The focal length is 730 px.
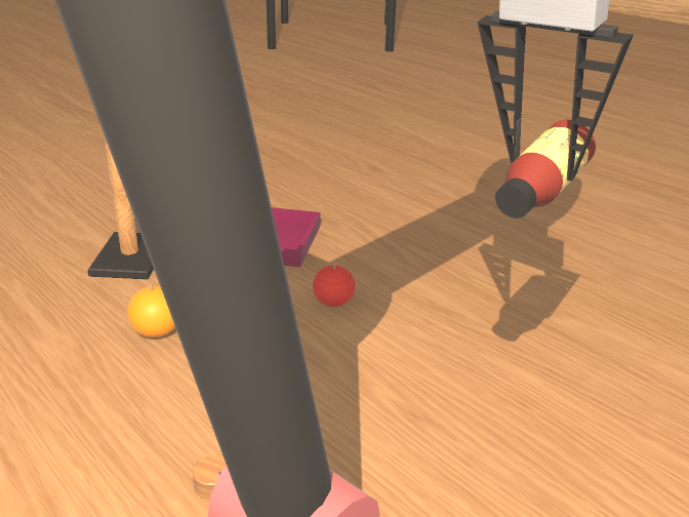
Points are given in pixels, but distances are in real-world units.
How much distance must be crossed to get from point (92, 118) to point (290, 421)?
60.80 inches

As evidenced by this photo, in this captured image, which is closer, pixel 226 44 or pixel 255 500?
pixel 226 44

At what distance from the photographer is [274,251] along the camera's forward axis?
0.344 m

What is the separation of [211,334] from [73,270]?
34.55 inches

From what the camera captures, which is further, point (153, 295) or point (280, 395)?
point (153, 295)

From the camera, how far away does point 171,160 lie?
0.284 metres

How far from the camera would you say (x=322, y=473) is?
453 mm

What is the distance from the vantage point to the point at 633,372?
96.1cm

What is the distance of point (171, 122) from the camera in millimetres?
275

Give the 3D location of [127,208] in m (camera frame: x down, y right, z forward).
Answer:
(-0.077, -0.337, 1.124)

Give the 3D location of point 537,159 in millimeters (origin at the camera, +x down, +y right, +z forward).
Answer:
(-80, 156, 603)

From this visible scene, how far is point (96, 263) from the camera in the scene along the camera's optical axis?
1136 millimetres

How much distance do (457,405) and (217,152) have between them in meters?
0.669

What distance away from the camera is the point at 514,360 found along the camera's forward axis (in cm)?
97.6

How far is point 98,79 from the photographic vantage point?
268 mm
